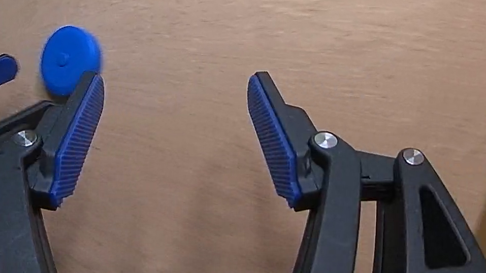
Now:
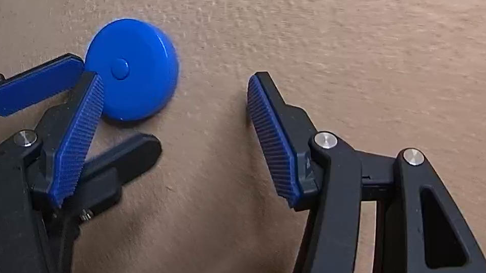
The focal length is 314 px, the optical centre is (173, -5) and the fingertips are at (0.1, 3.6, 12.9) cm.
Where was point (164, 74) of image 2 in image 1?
[91, 63]
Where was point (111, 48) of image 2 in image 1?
[57, 47]
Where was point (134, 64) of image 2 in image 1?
[72, 56]
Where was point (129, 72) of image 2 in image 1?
[68, 61]
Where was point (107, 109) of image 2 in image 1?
[54, 88]
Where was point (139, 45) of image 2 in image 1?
[76, 44]
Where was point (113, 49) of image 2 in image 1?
[59, 47]
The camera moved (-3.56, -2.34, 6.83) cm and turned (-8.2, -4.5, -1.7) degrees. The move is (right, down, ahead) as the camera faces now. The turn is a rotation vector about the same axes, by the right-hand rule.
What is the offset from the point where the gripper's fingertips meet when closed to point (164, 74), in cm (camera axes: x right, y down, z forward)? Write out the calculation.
Same point in image 1: (91, 63)
Lens distortion: small
Corrected for the turn = (91, 63) rotated by (8.2, 4.5, 1.7) degrees = (117, 14)
Shift in y = 14 - 74 = -60 px
Pixels from centre = 14 - (-5) = 19 px
Depth = (focal length · move down - pixels from centre · move ahead) / shift = (314 · (-2.34) - 19 · 6.83) / (-60) = (-734.76 - 129.77) / (-60) = -864.53 / (-60) = 14.4 cm
Right of the camera = (x - centre x) · depth / focal length = (164 - 173) · 14.4 / 314 = -0.4 cm
Down from the camera = (y - centre y) · depth / focal length = (74 - (-5)) · 14.4 / 314 = 3.6 cm
Offset = (right, down, depth) - fingertips = (-0.4, 3.6, 14.4) - (0.1, 3.6, 12.9) = (-0.5, 0.0, 1.5) cm
Between the fingers? maybe
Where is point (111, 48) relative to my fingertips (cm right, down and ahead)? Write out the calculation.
Same point in image 1: (57, 47)
Lens distortion: small
Corrected for the turn = (57, 47) rotated by (8.2, 4.5, 1.7) degrees = (85, -2)
Shift in y = -2 - 48 = -50 px
Pixels from centre = -2 - (-5) = 3 px
Depth = (focal length · move down - pixels from centre · move ahead) / shift = (314 · (-2.34) - 3 · 6.83) / (-50) = (-734.76 - 20.49) / (-50) = -755.25 / (-50) = 15.1 cm
Right of the camera = (x - centre x) · depth / focal length = (111 - 173) · 15.1 / 314 = -3.0 cm
Down from the camera = (y - centre y) · depth / focal length = (48 - (-5)) · 15.1 / 314 = 2.5 cm
Offset = (right, down, depth) - fingertips = (-3.0, 2.5, 15.1) - (0.1, 3.6, 12.9) = (-3.1, -1.1, 2.2) cm
Between the fingers? no
